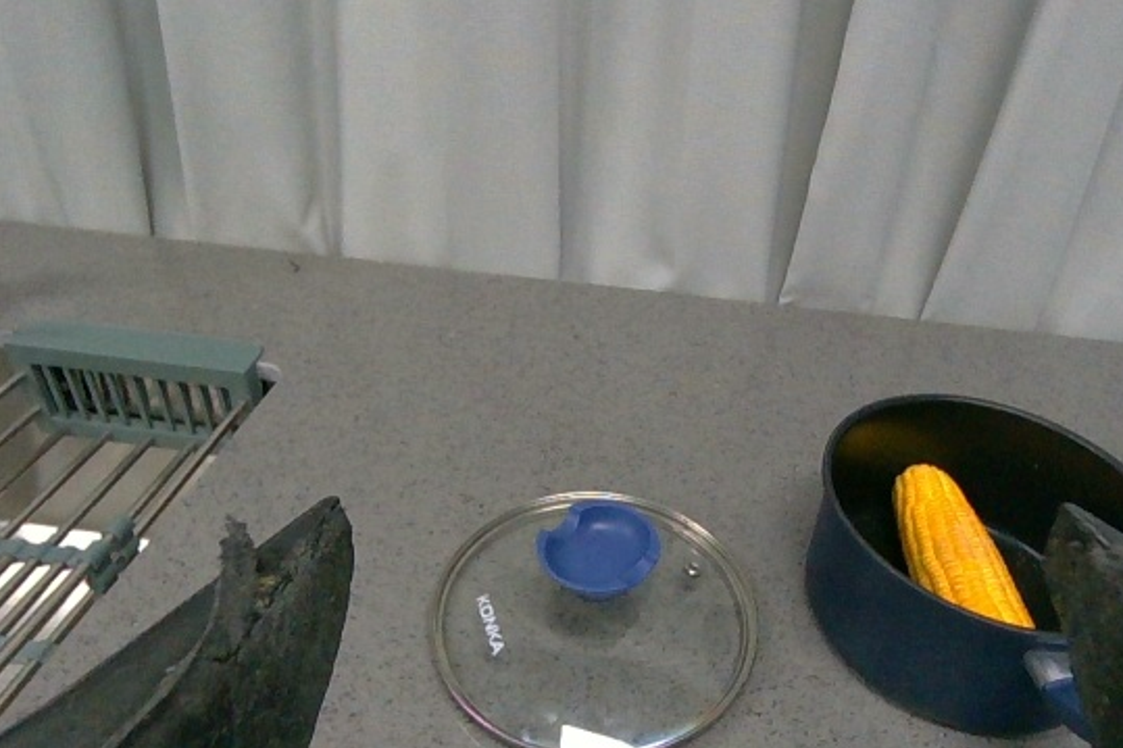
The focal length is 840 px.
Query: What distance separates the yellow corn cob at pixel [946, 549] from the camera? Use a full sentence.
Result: The z-distance from the camera to the yellow corn cob at pixel [946, 549] is 41.6 cm.
